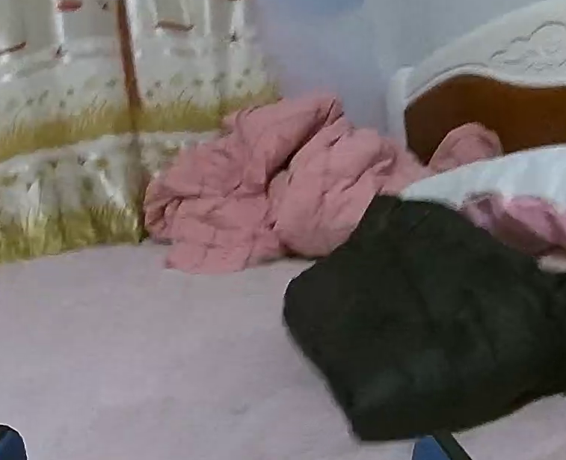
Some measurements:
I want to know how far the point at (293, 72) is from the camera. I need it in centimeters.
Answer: Close to 146.6 cm.
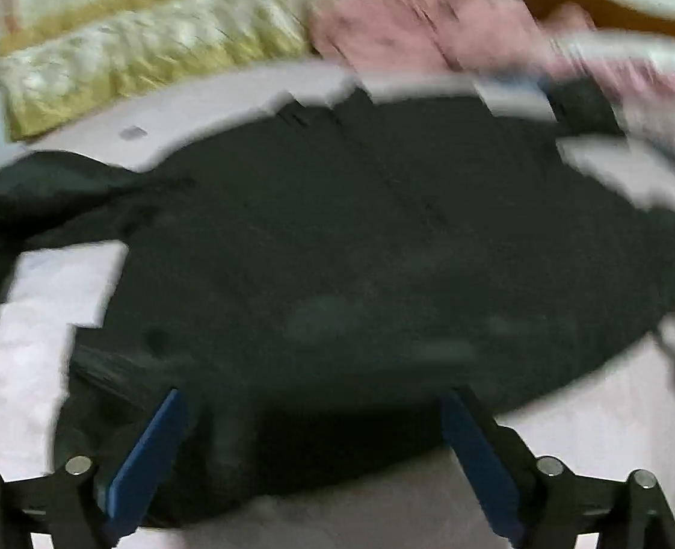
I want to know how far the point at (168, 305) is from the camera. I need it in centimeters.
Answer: Close to 25.2 cm.
